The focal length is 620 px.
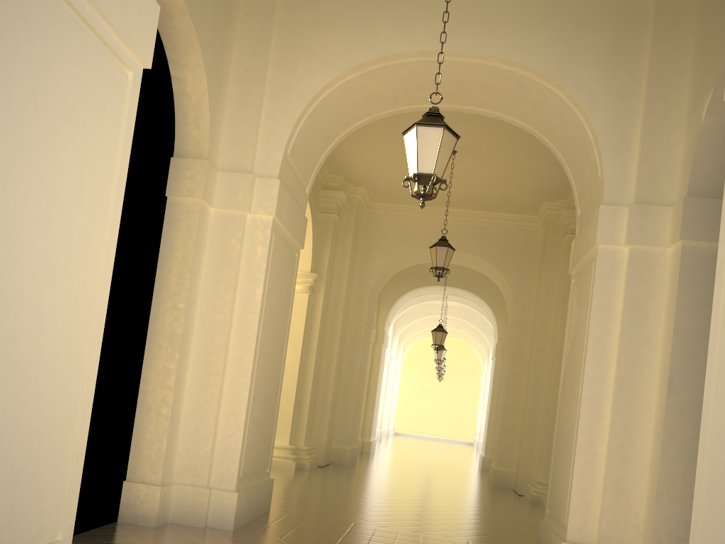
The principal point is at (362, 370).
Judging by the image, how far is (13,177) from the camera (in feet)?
9.85

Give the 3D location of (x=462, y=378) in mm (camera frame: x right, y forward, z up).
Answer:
(6704, 41490, -511)

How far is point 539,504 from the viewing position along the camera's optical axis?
12595mm

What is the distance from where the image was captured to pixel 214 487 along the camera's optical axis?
6967 mm

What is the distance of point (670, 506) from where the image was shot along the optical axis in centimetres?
596

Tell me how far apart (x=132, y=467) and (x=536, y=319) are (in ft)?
33.9

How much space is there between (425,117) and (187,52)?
2.86m

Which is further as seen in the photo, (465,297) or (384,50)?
(465,297)

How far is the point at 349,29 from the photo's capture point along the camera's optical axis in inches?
281

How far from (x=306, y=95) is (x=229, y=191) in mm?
1436

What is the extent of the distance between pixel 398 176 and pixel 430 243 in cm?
238

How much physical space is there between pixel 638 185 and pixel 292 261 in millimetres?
4183

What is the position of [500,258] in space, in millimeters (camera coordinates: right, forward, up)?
(3391, 15188, 2761)

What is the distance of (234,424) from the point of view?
6.99 meters

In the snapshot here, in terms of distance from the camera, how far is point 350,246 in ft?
48.1

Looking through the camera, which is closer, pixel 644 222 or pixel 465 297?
pixel 644 222

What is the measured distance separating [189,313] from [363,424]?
13370 mm

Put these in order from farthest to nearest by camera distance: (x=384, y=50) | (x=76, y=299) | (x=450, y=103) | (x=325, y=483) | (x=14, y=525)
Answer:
(x=325, y=483) → (x=450, y=103) → (x=384, y=50) → (x=76, y=299) → (x=14, y=525)

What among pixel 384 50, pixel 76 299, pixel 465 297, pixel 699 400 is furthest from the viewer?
pixel 465 297

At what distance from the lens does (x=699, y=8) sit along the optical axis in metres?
6.42

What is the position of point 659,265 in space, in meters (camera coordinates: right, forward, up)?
(3.07, 6.42, 1.09)

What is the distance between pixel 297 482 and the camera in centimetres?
1140

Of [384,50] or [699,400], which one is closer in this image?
[699,400]
